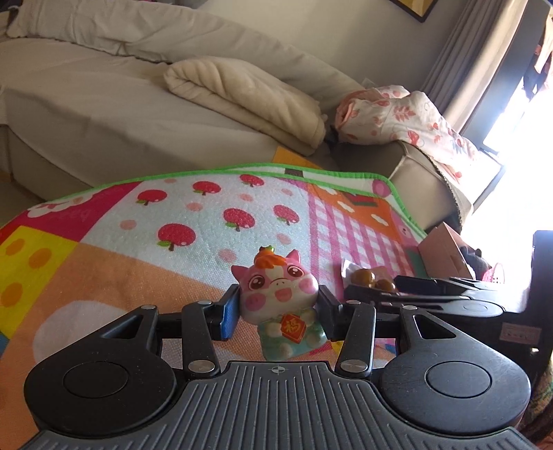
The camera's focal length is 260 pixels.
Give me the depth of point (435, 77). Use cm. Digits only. 77.9
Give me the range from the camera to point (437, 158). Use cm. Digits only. 50.4
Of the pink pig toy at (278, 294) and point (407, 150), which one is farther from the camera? point (407, 150)
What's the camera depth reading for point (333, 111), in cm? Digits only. 93.3
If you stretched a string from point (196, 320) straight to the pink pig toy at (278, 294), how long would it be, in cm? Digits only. 5.0
